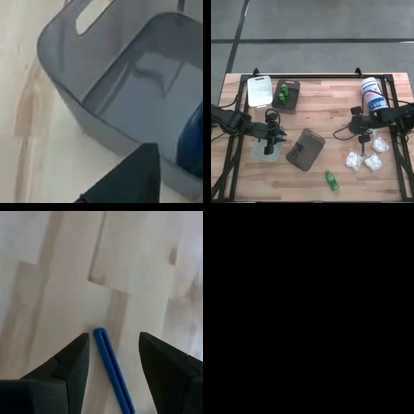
- Depth estimate for pixel (189,181), please. Give it in m.
- 0.224 m
- How much further away from here is pixel (109,36) than pixel (120,171) in m?
- 0.212 m
- What's the length of the vector from pixel (28,15) to pixel (120,171) in m?
- 0.271 m
- Pixel (104,189) is how far from pixel (16,58) in m?
- 0.255 m
- So how far away from us is pixel (185,191) in this picture in m?
- 0.253 m
- Would you say pixel (104,189) is behind pixel (28,15), depth-wise, from the camera's view?
- no
